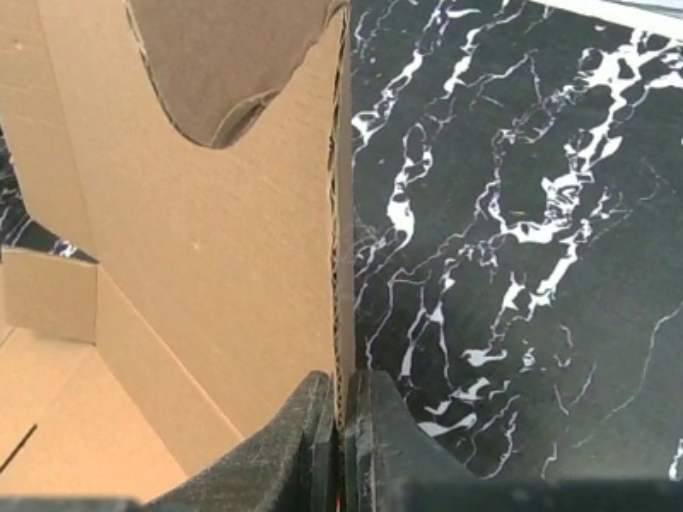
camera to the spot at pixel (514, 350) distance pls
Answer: That's 347 millimeters.
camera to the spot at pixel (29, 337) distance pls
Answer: That's 441 millimeters.
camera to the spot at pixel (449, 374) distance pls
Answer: That's 353 millimeters.
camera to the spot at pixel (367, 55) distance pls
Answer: That's 479 millimeters.
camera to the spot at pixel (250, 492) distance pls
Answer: That's 79 millimeters.
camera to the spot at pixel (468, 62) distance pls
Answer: That's 445 millimeters.
